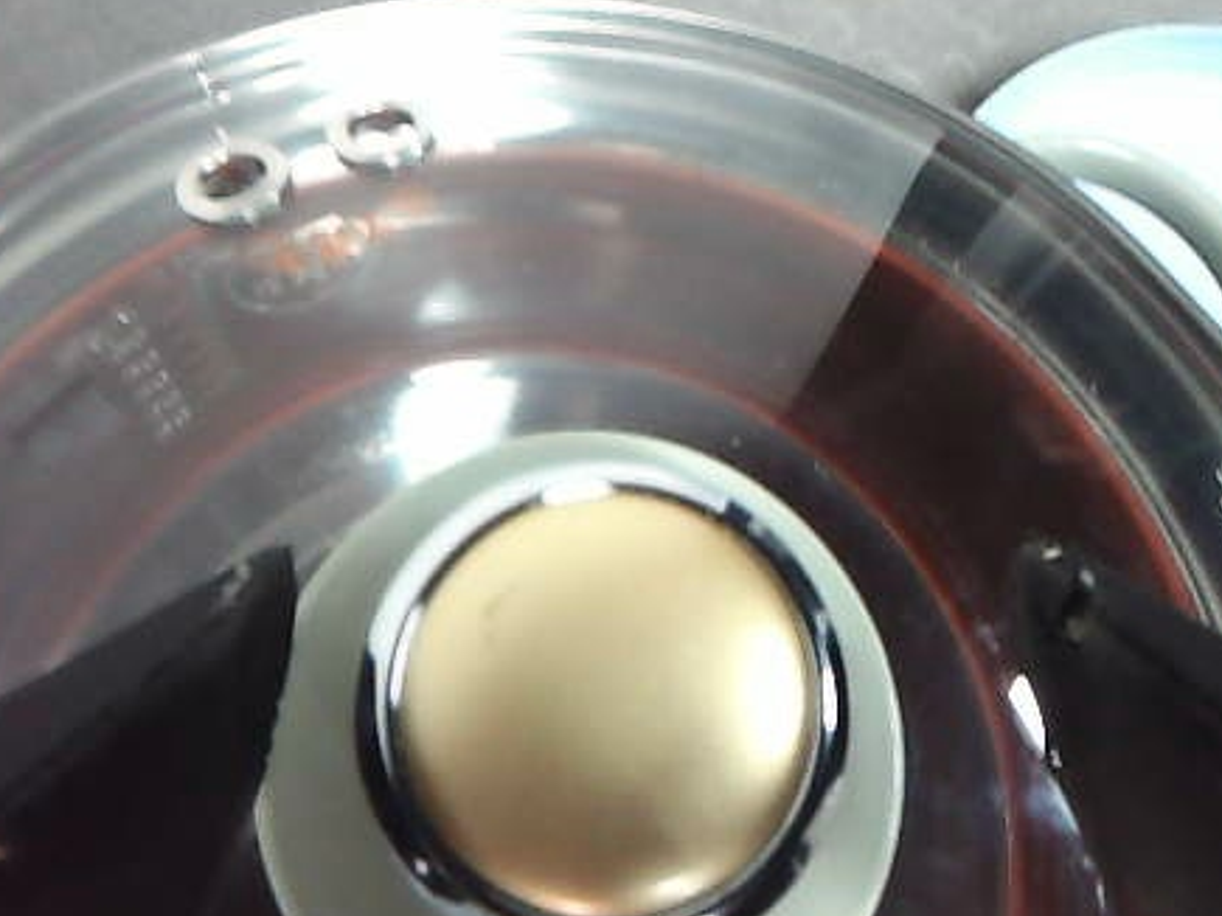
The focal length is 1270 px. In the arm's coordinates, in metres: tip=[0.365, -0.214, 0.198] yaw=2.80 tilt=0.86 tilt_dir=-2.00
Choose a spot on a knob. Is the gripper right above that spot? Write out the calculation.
Knob: pixel (613, 703)
Going straight down, the gripper lands at: (655, 583)
Offset right in the image ≈ -0.005 m
Offset up in the image ≈ -0.013 m
Image right, in the arm's axes = (cos(yaw), sin(yaw)) = (cos(2.80), sin(2.80)) = (-0.942, 0.335)
Image up, in the arm's axes = (-sin(yaw), cos(yaw)) = (-0.335, -0.942)
Move = offset right × image right + offset up × image up = -0.005 × (-0.942, 0.335) + (-0.013) × (-0.335, -0.942) = (0.009, 0.011) m
Target = tip + move = (0.365, -0.214) + (0.009, 0.011) = (0.374, -0.203) m
Distance to move = √(0.009² + 0.011²) = 0.014 m
Lined up (within 0.02 m)? 0.014 < 0.02, so yes
